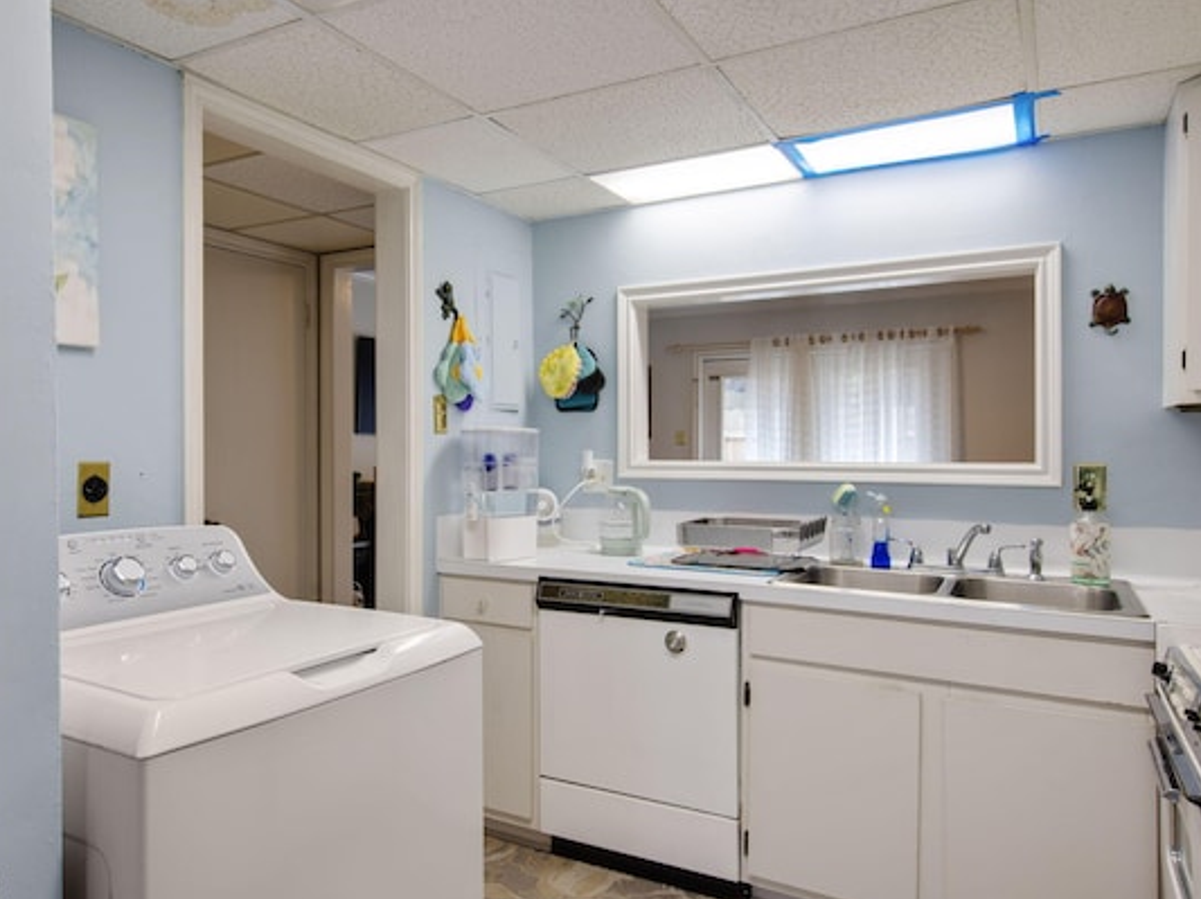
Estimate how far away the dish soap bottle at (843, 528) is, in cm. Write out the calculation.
Edges: (847, 483), (844, 564)
Real size: about 26.1 cm
Apparent size = sqrt((847 - 844)^2 + (564 - 483)^2) = 81 px
Focal length: about 850 px
Depth = focal length * real size / apparent size = 850 * 26.1 / 81 = 273.9 cm
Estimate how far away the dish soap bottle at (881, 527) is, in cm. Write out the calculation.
Edges: (880, 494), (880, 569)
Real size: about 23.4 cm
Apparent size = 569 - 494 = 75 px
Depth = focal length * real size / apparent size = 850 * 23.4 / 75 = 265.2 cm
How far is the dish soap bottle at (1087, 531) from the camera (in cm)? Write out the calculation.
Edges: (1087, 463), (1090, 584)
Real size: about 33.1 cm
Apparent size = sqrt((1090 - 1087)^2 + (584 - 463)^2) = 121 px
Depth = focal length * real size / apparent size = 850 * 33.1 / 121 = 232.5 cm
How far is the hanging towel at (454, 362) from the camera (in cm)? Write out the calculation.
Edges: (467, 319), (448, 405)
Real size: about 30.4 cm
Apparent size = sqrt((467 - 448)^2 + (405 - 319)^2) = 88 px
Depth = focal length * real size / apparent size = 850 * 30.4 / 88 = 293.6 cm
